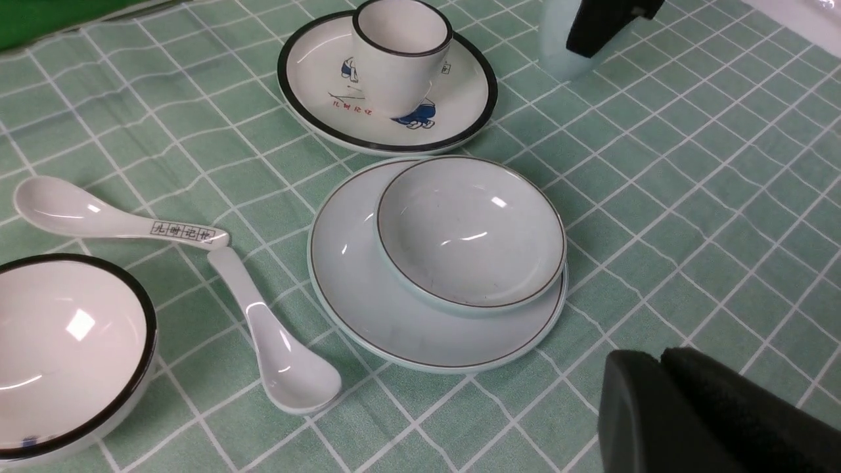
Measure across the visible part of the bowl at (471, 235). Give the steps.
Real size ≈ 12.8 cm
Opposite edges: (377, 206), (563, 263)
Size in the image = √((563 - 377)² + (263 - 206)²) = 195 px
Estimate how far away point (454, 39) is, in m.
0.564
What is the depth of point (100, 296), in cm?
33.6
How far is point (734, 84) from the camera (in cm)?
62.9
